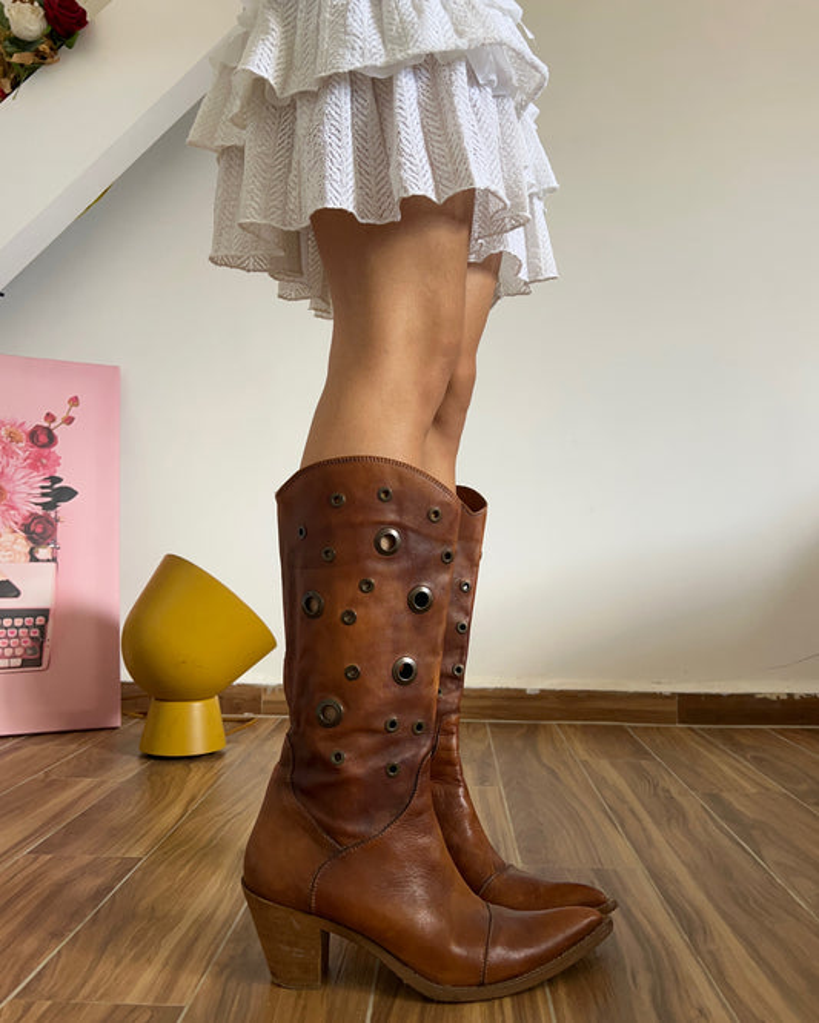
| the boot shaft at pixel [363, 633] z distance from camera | 1084 mm |
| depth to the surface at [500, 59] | 1148 mm |
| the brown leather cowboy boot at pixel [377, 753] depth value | 1091 mm |
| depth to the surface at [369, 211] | 1118 mm |
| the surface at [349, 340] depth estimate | 1141 mm |
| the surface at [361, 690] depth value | 1085 mm |
